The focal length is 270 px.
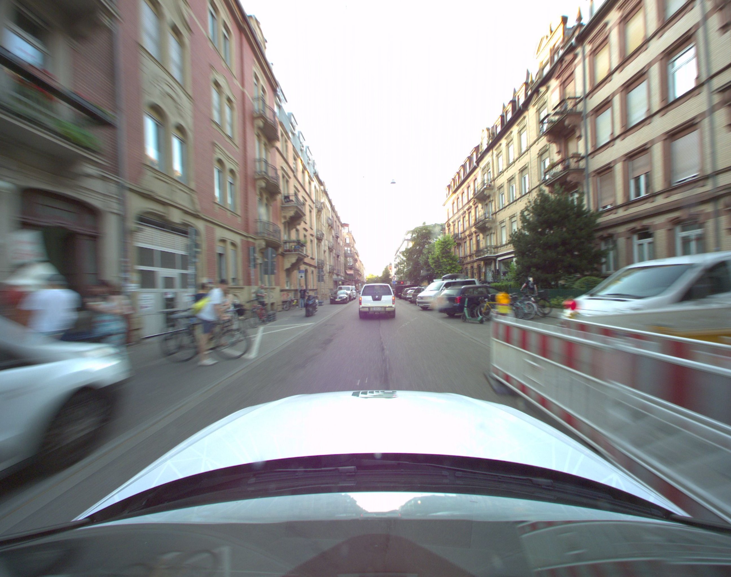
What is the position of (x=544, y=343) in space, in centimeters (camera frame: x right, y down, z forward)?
(196, 63, 307)

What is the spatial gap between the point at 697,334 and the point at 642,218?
14.6m

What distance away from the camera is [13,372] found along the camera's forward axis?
2017 mm

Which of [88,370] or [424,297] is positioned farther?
[424,297]

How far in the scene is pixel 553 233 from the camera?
16.3 metres

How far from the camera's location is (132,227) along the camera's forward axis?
7.67 m

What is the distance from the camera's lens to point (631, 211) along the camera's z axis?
1390 cm

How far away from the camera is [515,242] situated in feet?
55.1

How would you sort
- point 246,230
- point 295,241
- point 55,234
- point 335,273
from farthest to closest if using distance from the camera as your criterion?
point 335,273 → point 295,241 → point 246,230 → point 55,234

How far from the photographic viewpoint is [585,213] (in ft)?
48.6

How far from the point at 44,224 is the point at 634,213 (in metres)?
21.7

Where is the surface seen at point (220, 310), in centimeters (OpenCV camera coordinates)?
(-310, 48, 564)

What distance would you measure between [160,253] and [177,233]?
1.96 metres

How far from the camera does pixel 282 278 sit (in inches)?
784

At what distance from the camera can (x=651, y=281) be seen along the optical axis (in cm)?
649

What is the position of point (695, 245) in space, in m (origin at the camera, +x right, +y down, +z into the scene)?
(5.05, -0.63, 4.26)

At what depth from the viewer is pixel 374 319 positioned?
44.0 feet

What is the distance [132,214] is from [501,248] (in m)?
28.8

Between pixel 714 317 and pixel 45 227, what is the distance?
12.3 meters

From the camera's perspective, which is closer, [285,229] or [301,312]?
[301,312]

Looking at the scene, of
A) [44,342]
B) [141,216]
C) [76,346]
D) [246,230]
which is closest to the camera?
[44,342]

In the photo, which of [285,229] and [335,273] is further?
[335,273]

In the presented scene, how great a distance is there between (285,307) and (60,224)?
14.5m
